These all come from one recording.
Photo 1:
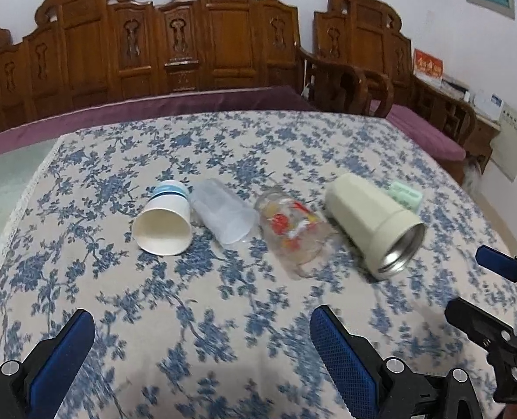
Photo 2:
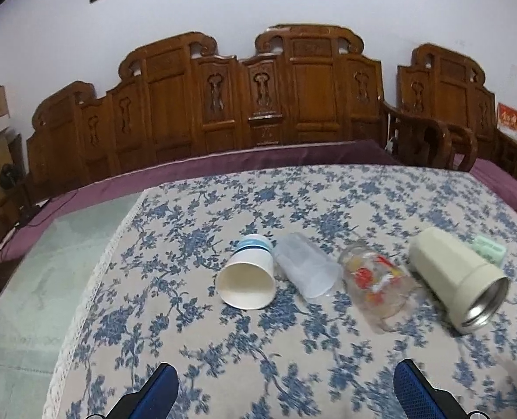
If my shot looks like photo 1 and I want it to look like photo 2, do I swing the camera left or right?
left
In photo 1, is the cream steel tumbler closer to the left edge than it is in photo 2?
yes
